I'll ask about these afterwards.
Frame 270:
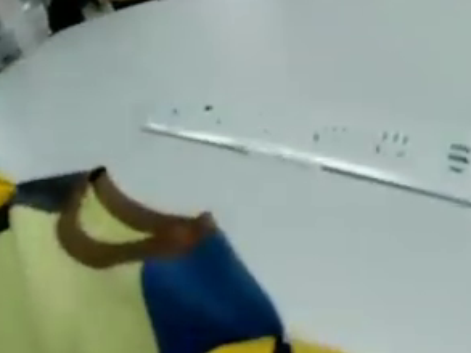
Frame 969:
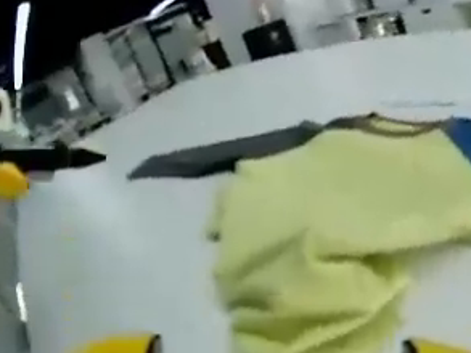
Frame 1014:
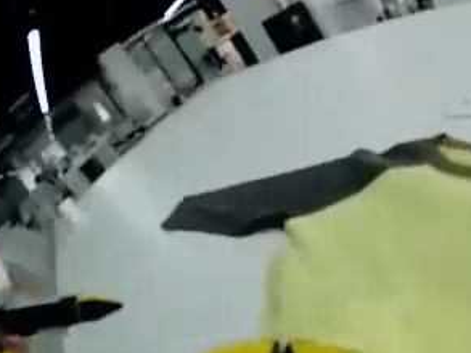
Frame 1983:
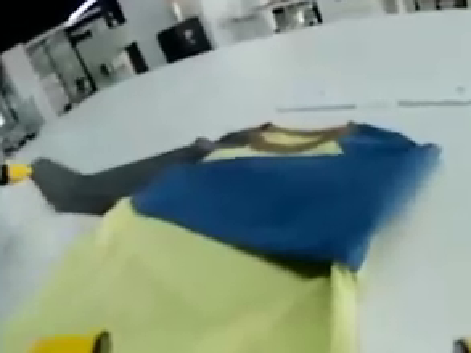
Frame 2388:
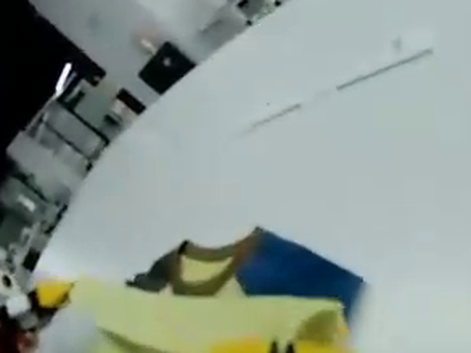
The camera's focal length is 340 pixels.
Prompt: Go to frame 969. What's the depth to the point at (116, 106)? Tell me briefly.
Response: Roughly 547 cm from the viewpoint.

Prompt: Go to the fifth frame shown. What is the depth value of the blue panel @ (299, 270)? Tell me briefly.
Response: Close to 22 cm.

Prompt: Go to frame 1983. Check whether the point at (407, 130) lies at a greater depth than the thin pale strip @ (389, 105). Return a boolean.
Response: False

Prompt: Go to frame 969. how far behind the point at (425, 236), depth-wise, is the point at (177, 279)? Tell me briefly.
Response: 11 cm more distance.

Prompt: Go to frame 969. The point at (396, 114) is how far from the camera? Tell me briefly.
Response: Somewhere near 43 cm.

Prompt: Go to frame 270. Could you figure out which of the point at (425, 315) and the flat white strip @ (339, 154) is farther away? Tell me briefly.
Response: The flat white strip @ (339, 154) is further away.

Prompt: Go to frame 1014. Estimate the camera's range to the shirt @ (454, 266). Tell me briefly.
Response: It's 19 cm away.

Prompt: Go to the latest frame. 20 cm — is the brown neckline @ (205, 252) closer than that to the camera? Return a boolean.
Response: False

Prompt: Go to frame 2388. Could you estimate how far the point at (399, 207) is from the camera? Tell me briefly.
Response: The camera is 20 cm from the point at (399, 207).

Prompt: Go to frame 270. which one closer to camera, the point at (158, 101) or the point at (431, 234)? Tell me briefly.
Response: Going with the point at (431, 234).

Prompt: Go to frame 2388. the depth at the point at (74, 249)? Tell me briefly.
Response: That's 87 cm.

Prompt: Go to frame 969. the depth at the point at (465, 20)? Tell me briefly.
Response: The point at (465, 20) sits about 186 cm away.

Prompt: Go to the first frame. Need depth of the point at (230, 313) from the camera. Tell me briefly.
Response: The camera is 13 cm from the point at (230, 313).

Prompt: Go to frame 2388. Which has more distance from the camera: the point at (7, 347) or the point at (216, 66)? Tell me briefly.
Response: The point at (216, 66) lies farther out.

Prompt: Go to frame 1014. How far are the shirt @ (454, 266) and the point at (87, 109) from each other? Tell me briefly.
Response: Best guess: 606 cm.

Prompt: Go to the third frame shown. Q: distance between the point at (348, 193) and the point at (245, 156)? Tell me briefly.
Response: Just about 31 cm.

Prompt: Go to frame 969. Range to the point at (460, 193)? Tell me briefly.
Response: 23 cm.

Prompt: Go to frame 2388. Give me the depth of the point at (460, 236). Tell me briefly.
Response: About 15 cm.

